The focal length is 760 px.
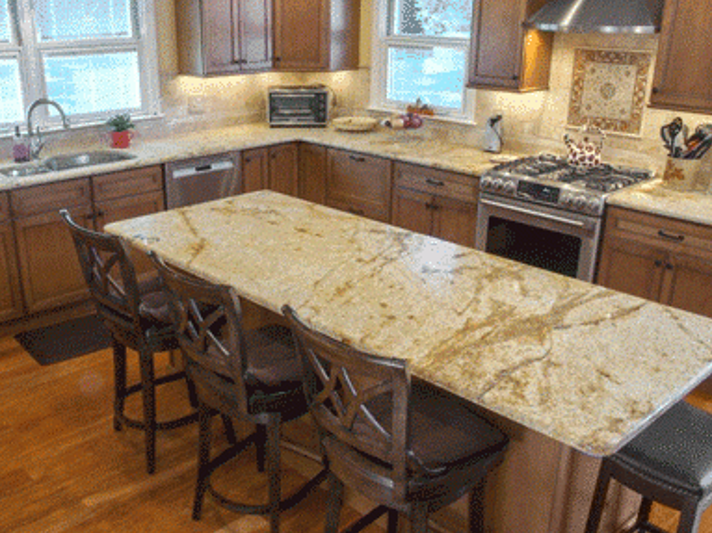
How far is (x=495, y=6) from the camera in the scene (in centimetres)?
474

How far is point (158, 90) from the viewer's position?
5.45 meters

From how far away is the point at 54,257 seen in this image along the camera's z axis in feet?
14.7

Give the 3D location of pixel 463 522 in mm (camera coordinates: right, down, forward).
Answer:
(363, 873, 2588)

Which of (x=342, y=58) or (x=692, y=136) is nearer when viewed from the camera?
(x=692, y=136)

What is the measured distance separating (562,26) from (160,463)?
3012 millimetres

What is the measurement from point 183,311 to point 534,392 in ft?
4.05

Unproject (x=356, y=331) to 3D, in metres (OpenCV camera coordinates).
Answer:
(0.00, 0.20, 2.35)

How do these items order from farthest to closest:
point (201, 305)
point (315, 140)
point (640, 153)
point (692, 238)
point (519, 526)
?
point (315, 140) → point (640, 153) → point (692, 238) → point (201, 305) → point (519, 526)

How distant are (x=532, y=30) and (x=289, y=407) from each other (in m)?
3.11

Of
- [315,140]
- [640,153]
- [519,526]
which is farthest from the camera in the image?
[315,140]

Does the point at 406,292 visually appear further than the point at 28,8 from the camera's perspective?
No

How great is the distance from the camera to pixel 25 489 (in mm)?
3055

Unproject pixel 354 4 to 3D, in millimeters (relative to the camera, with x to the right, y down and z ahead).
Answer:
(-23, -1952, 5758)

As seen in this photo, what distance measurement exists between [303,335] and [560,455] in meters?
0.84

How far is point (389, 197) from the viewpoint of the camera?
524 cm

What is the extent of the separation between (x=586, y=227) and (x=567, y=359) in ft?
6.82

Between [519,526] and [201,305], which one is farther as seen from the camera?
[201,305]

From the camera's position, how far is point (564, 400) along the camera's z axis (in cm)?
200

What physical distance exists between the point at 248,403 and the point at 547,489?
3.22 feet

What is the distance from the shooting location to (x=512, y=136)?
5.22m

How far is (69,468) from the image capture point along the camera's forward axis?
3.20 m

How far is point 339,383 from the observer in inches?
88.6
